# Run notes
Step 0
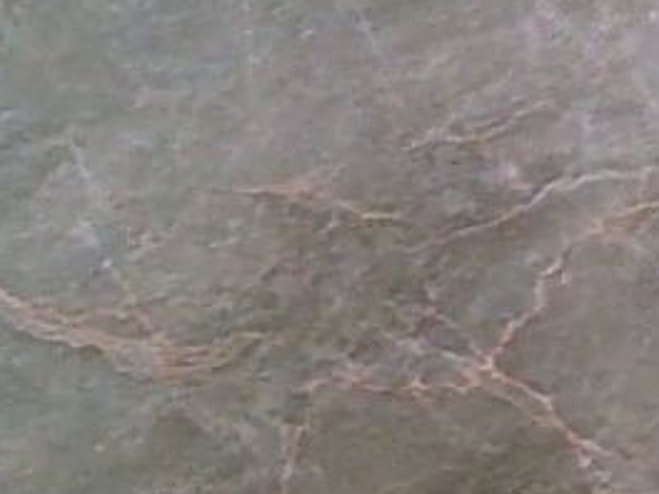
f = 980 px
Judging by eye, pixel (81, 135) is 10 cm from the camera.
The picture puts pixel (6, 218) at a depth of 10 cm.
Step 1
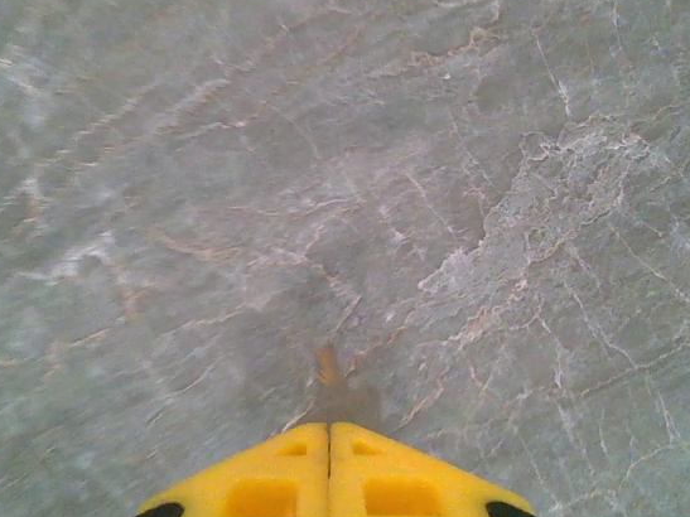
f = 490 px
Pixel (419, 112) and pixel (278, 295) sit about 8 cm from each other.
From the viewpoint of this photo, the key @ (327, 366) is 17 cm away.
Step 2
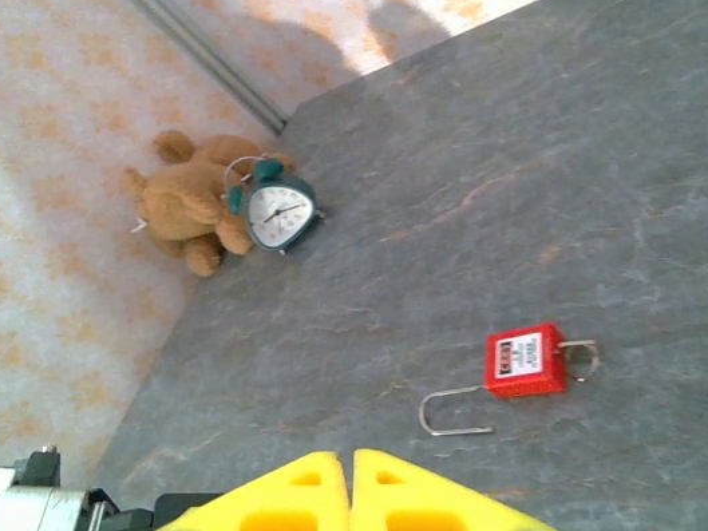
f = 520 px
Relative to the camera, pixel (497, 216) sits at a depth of 43 cm.
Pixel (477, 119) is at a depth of 53 cm.
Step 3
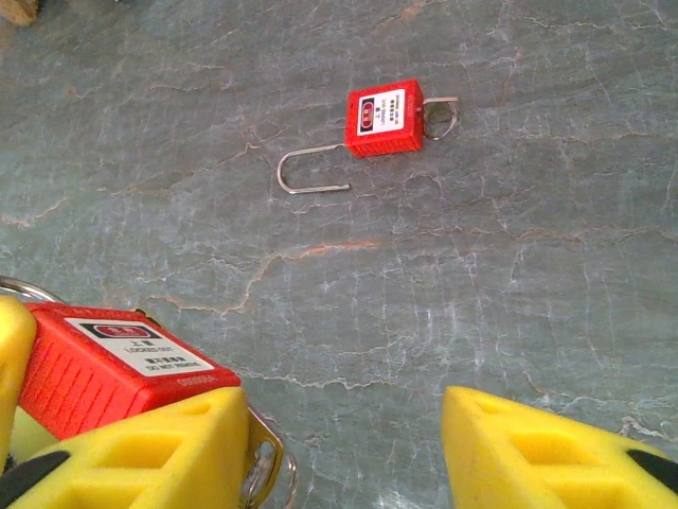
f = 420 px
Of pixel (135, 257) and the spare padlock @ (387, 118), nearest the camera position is the spare padlock @ (387, 118).
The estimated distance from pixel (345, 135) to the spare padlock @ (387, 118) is 3 cm.
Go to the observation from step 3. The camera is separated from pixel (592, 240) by 21 cm.
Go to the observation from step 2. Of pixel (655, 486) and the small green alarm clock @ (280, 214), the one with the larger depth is the small green alarm clock @ (280, 214).
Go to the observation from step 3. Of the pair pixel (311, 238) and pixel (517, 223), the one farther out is pixel (311, 238).
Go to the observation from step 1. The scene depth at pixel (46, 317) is 17 cm.
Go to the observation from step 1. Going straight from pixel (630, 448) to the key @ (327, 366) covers 11 cm.
